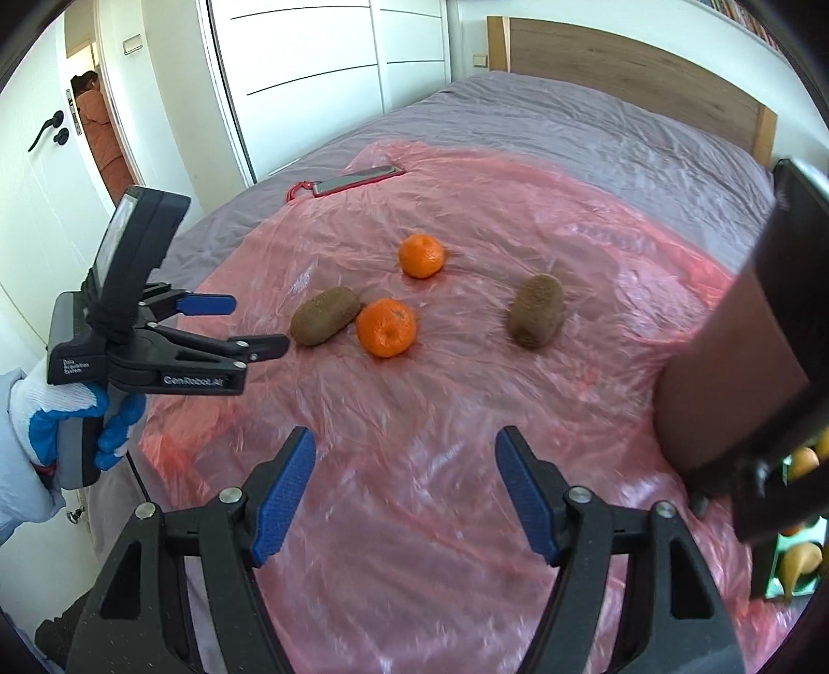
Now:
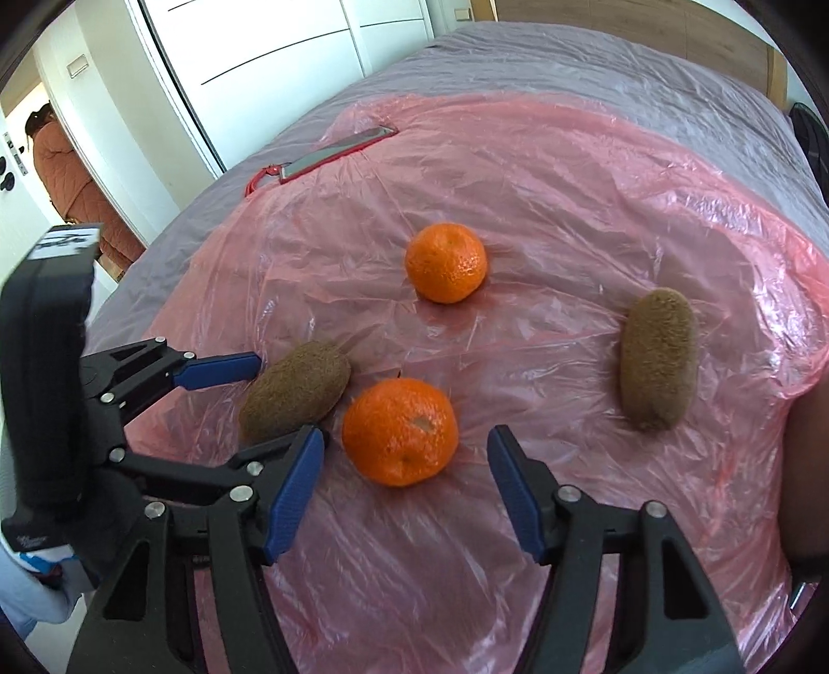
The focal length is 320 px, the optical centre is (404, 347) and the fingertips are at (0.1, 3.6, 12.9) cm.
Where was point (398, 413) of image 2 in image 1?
[387, 310]
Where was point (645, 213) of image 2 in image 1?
[550, 237]
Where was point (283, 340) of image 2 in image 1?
[319, 288]
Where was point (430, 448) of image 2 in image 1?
[401, 328]
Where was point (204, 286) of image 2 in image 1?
[260, 255]
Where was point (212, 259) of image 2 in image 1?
[265, 240]
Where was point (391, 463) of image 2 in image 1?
[380, 334]
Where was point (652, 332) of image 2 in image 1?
[527, 292]
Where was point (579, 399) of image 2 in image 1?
[484, 325]
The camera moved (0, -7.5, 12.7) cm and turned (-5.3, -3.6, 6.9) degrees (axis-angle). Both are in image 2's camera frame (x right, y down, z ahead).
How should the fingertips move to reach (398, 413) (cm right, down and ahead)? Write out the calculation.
In image 1: (387, 310)
Lens distortion: small
With the camera's turn undone = (387, 310) rotated by (5.3, 3.6, -6.9) degrees = (401, 281)
Parallax in y = 281 - 413 = -132 px
Pixels from centre = 281 - 347 = -66 px
Depth = (focal length · move down - pixels from centre · move ahead) / parallax = (320 · (-7.5) - (-66) · 12.7) / (-132) = (-2400 - (-838.2)) / (-132) = -1561.8 / (-132) = 11.8 cm
Right of the camera = (x - centre x) · depth / focal length = (398 - 404) · 11.8 / 320 = -0.2 cm
Down from the camera = (y - centre y) · depth / focal length = (413 - 347) · 11.8 / 320 = 2.4 cm
Offset = (right, down, depth) - fingertips = (-0.2, 2.4, 11.8) - (0.1, 3.6, 12.9) = (-0.3, -1.2, -1.1) cm
If I closed now, would that point be between the fingertips? maybe
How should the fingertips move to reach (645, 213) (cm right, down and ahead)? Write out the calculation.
In image 1: (550, 237)
Lens distortion: too large to triangulate
Estimated depth ≈ 14.9 cm
Right of the camera ≈ 15.6 cm
Down from the camera ≈ -8.7 cm
Offset = (right, down, depth) - fingertips = (15.6, -8.7, 14.9) - (0.1, 3.6, 12.9) = (15.5, -12.3, 2.0) cm
If I closed now, would that point be between the fingertips? no
